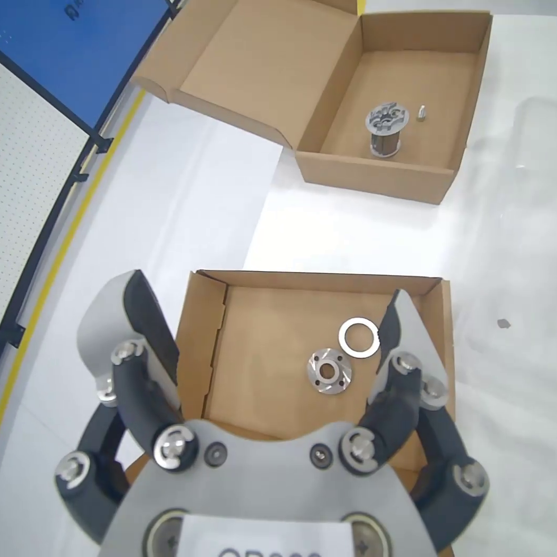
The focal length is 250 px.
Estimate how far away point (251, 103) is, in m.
0.367
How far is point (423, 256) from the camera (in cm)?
32.4
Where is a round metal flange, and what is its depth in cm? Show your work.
Position in the image: (325, 358)
Opposite edges: (329, 348), (329, 394)
Size in pixels = 394 - 348 = 46 px
Real size ~ 5.6 cm
Depth = focal length * real size / size in pixels = 250 * 5.6 / 46 = 30.4 cm
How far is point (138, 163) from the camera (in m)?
1.358
